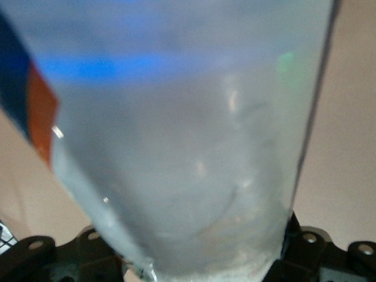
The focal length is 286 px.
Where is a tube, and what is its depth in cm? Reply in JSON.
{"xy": [189, 114], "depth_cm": 19.8}
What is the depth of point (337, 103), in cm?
22.9
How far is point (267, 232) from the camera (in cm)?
12.6
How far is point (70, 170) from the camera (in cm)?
18.5
